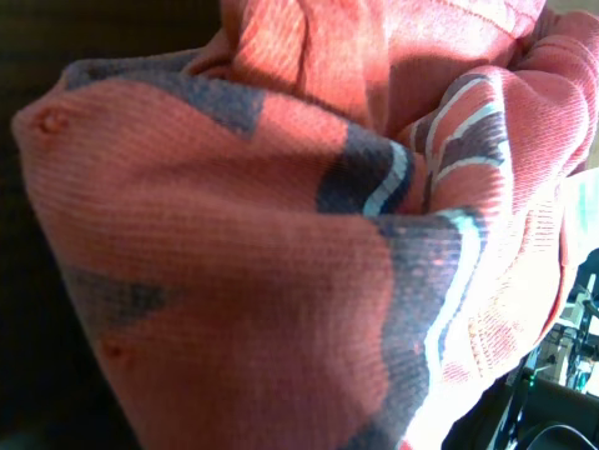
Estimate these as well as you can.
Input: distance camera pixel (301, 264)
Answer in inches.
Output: 2.1 inches
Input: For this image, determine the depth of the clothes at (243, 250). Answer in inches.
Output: 2.1 inches
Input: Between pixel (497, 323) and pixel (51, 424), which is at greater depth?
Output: pixel (497, 323)
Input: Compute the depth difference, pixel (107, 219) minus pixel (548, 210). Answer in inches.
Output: -2.6 inches
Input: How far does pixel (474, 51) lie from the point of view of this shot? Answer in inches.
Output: 3.8 inches
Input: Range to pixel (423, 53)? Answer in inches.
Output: 3.3 inches
